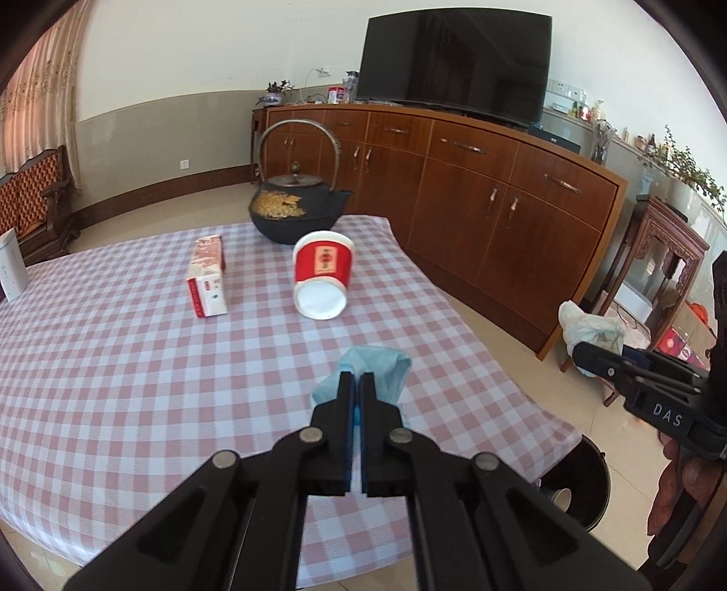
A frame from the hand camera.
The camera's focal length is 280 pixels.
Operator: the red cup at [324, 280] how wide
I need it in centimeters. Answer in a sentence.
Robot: The physical width of the red cup at [324, 280] comes out to 5.7 cm.
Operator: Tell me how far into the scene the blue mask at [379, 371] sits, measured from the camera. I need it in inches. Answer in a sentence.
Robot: The distance from the camera to the blue mask at [379, 371] is 5.0 in.
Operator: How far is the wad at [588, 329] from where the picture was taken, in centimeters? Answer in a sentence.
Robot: Relative to the camera, the wad at [588, 329] sits at a depth of 14.3 cm.
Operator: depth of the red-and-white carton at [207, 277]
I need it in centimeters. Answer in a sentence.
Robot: The range from the camera to the red-and-white carton at [207, 277] is 24.4 cm.
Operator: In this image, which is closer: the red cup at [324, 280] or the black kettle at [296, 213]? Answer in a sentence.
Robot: Out of the red cup at [324, 280] and the black kettle at [296, 213], closest to the camera is the red cup.
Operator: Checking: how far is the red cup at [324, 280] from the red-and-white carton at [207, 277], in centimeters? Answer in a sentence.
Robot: The red cup at [324, 280] and the red-and-white carton at [207, 277] sit about 11.7 cm from each other.
